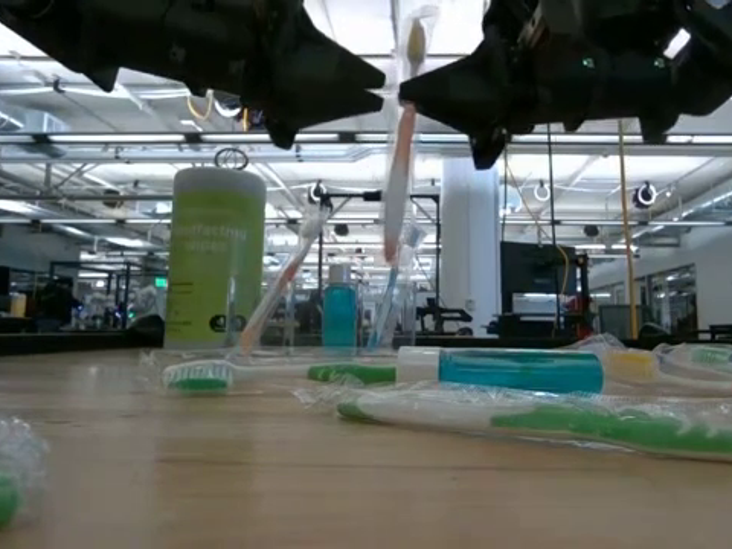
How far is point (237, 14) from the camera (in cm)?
28.0
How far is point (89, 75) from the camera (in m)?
0.355
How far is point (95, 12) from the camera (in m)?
0.341
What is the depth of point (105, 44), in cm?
35.1
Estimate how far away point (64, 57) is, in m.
0.382
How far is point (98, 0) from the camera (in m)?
0.341
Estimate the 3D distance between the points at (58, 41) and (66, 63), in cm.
3.0
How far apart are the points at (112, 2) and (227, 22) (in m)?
0.125
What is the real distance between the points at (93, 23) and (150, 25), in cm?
4.0
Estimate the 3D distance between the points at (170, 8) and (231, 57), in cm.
5.3
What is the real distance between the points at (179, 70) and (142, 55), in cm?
2.6
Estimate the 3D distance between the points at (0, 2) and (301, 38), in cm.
21.1
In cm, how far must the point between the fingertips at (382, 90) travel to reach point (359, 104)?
2.4
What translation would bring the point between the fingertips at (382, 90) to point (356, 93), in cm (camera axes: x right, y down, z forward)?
-2.2, -0.3, 1.6
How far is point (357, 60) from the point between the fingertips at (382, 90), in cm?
3.1
